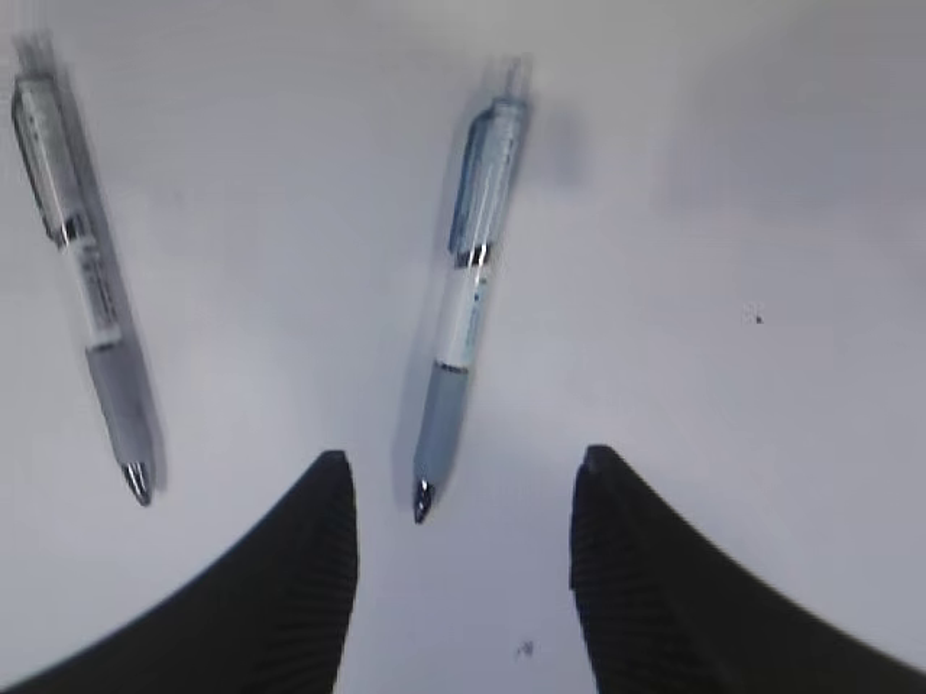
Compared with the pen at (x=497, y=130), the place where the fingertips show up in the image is lower.
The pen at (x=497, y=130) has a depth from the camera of 0.218 meters.
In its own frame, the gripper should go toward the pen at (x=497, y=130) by 0.014 meters to the right and 0.036 meters up.
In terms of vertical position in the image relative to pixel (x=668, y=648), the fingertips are further up.
